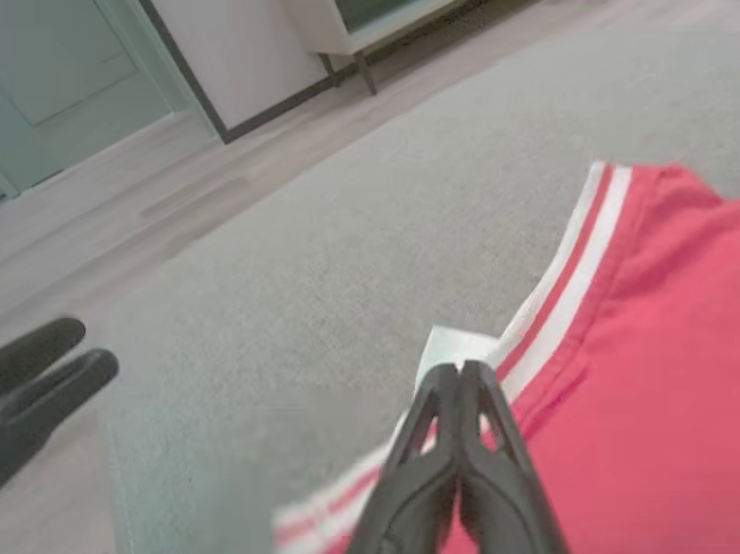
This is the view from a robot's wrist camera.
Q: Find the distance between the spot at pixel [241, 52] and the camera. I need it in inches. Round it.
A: About 80 in.
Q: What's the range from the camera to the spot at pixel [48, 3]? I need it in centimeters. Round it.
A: About 270 cm.
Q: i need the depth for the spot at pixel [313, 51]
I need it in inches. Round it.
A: About 81 in.
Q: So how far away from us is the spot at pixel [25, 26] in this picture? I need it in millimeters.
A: About 2701 mm.
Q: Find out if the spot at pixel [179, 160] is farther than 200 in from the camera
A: No.
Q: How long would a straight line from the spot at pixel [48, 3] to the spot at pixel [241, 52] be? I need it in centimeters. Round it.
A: About 122 cm.
